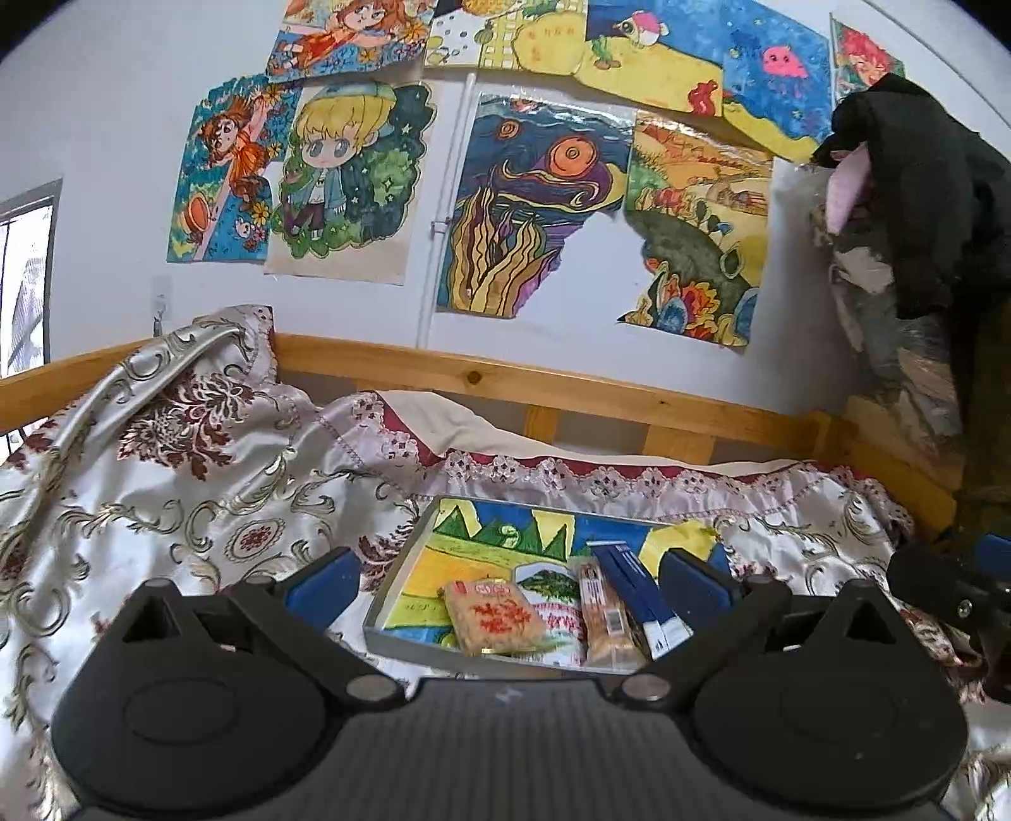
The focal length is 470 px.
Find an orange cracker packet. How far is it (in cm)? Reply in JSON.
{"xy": [493, 616], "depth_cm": 38.7}
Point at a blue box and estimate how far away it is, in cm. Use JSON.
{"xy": [639, 591], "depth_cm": 40.7}
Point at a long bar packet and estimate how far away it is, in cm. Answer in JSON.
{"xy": [604, 616], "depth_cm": 39.5}
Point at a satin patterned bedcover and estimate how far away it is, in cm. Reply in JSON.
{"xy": [190, 506], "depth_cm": 40.4}
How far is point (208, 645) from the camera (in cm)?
6.1
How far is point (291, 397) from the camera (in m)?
0.55
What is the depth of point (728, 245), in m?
0.68
